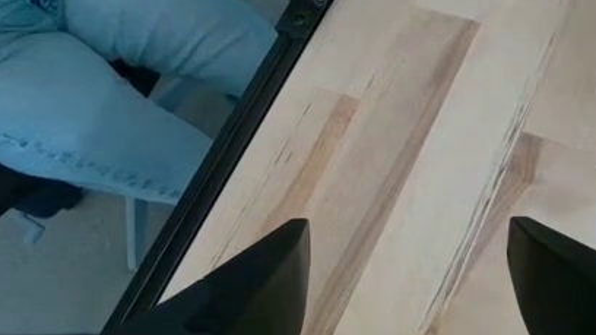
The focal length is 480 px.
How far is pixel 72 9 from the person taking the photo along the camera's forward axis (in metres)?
0.59

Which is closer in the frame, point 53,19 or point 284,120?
point 284,120

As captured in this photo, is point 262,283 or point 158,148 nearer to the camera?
point 262,283

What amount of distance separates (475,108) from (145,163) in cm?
40.8

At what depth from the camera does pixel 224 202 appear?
0.881 feet

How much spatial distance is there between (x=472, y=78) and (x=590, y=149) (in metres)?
0.07

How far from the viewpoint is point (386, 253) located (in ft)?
0.74

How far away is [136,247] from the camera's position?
0.97 metres

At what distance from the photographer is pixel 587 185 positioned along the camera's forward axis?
0.20 m

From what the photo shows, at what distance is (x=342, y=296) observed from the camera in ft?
0.74

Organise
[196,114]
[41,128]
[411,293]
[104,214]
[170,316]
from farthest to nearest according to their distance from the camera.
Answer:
[104,214], [196,114], [41,128], [411,293], [170,316]

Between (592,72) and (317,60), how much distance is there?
148 mm

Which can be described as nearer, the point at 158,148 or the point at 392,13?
the point at 392,13

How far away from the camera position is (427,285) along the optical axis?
0.21 meters

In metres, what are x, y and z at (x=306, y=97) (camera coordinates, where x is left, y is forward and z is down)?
(-0.005, 0.272, -0.040)

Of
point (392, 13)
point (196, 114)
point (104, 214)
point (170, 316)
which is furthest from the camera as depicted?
point (104, 214)

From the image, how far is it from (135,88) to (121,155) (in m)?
0.14

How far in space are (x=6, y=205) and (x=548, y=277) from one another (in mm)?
626

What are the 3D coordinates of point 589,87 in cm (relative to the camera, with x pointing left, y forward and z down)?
(-14.3, 21.4, -4.0)

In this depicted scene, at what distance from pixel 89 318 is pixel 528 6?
1.03m

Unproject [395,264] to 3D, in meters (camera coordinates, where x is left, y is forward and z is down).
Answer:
(-0.046, 0.223, 0.046)

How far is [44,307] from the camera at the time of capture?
3.522 feet

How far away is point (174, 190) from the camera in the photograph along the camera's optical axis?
568mm
